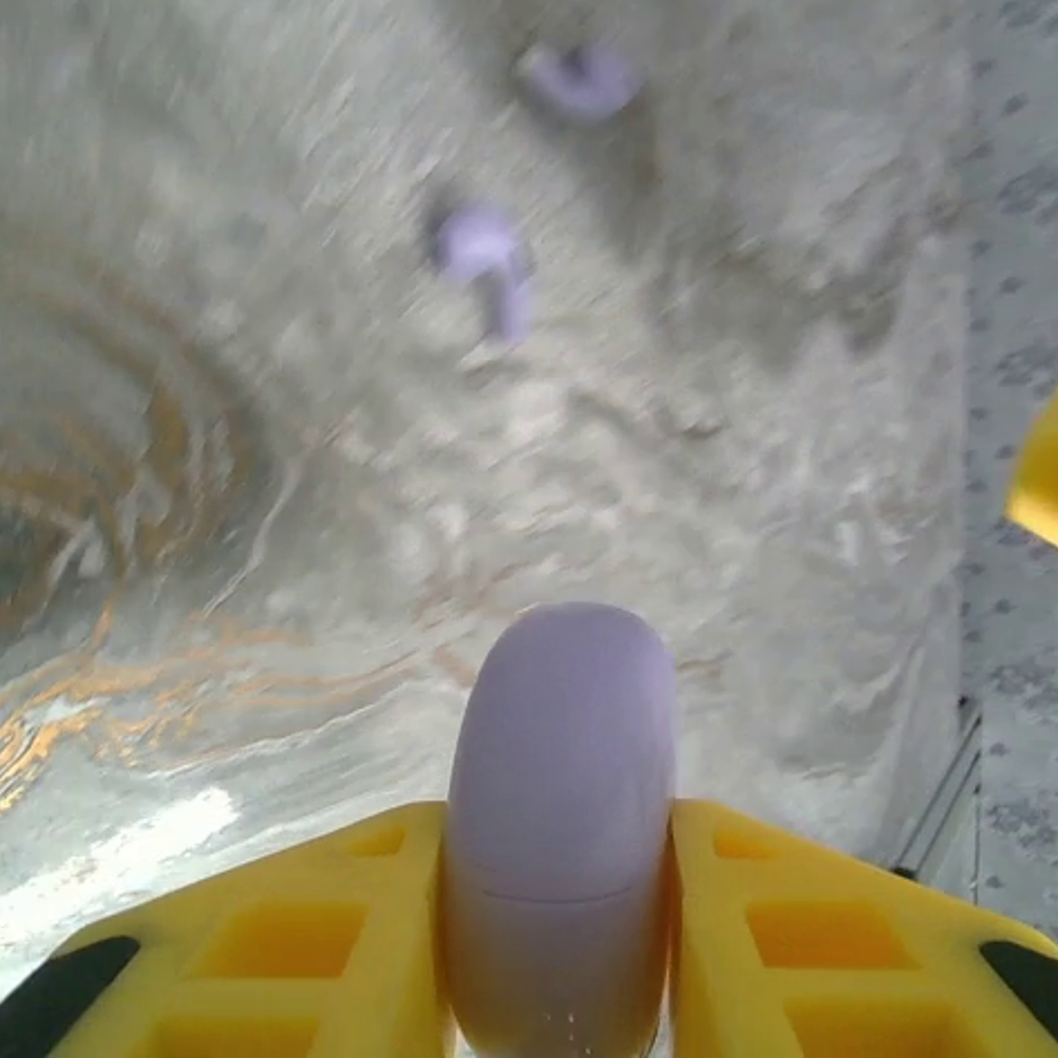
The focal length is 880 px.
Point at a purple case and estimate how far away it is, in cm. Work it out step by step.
Pixel: (560, 734)
Edge pixels: (449, 825), (668, 835)
Size in the image = √((668 - 449)² + (835 - 825)²) = 219 px
True size ≈ 2.0 cm
Depth = focal length · true size / size in the image = 880 · 2.0 / 219 = 8.0 cm
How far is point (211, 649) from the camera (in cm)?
14.2
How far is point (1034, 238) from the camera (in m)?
0.59
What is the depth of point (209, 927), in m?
0.07
